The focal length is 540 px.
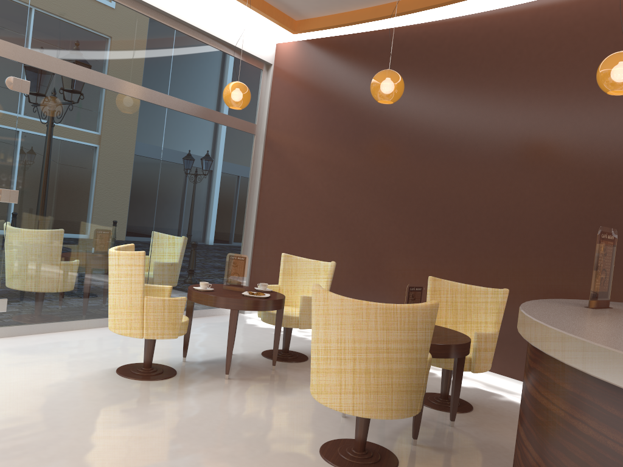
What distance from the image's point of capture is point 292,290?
227 inches

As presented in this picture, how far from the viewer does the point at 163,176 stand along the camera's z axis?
6264 millimetres

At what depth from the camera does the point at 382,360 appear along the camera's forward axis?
2.88 meters

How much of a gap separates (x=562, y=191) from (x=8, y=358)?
500 cm

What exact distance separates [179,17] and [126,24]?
673mm

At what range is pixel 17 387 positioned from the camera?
3743 millimetres

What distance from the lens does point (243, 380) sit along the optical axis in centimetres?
450

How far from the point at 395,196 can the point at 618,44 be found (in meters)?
2.62

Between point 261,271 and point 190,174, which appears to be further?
point 261,271

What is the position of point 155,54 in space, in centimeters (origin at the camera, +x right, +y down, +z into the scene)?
(-173, -199, 600)

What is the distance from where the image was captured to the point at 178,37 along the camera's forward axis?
6.23 metres

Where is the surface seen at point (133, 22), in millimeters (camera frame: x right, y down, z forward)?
(-1889, -2238, 5729)

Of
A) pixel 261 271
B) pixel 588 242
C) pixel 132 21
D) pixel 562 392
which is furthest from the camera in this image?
pixel 261 271

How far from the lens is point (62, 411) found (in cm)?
341

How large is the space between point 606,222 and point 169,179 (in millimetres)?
4565

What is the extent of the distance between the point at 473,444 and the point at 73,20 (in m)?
5.09

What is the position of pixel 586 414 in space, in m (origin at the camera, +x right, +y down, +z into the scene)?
(0.87, 0.57, 1.71)

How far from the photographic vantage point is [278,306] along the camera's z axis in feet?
15.4

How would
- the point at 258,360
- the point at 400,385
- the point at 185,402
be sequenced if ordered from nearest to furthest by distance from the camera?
the point at 400,385
the point at 185,402
the point at 258,360

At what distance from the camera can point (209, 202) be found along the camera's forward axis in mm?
6894

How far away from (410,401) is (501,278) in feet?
9.11

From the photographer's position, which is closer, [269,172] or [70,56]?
[70,56]

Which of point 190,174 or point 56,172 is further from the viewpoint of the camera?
point 190,174
